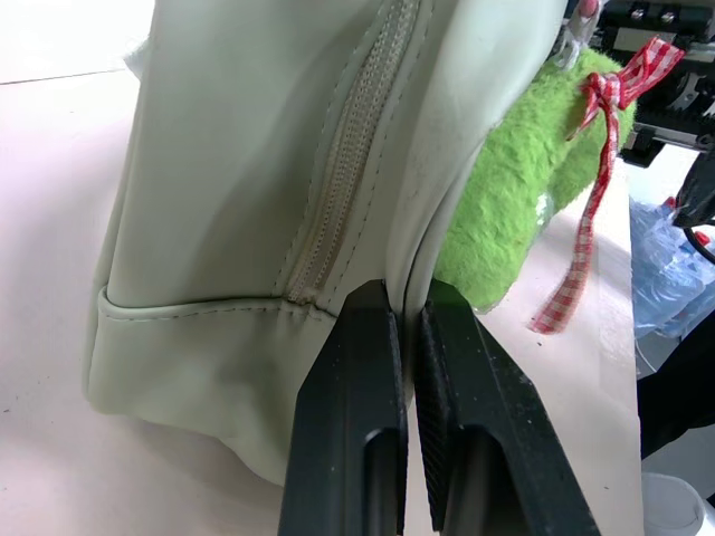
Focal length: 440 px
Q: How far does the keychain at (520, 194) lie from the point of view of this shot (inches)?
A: 3.8 in.
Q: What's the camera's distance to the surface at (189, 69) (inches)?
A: 3.4 in.
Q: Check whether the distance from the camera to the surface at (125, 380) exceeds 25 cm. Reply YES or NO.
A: NO.
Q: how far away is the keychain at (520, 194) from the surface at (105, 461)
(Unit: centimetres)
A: 12.8 cm.
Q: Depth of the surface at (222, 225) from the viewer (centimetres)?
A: 10.2 cm.
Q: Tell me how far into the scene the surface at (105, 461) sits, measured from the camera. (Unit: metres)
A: 0.119 m.
